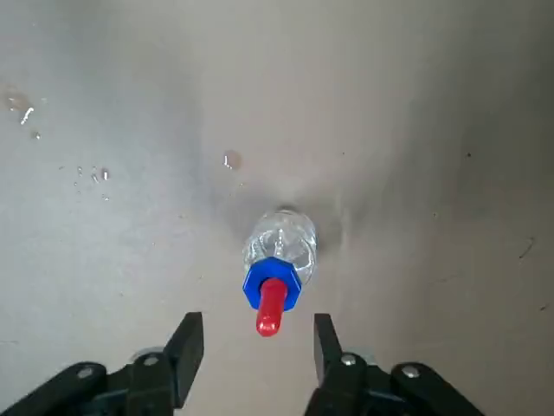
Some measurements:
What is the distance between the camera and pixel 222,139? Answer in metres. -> 0.30 m
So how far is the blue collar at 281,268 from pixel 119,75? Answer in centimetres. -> 23 cm
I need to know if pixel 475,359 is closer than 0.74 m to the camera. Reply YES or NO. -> YES
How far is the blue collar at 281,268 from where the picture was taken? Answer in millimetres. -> 203 mm
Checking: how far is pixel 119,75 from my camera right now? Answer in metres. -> 0.29 m
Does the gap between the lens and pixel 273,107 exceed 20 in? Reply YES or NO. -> NO
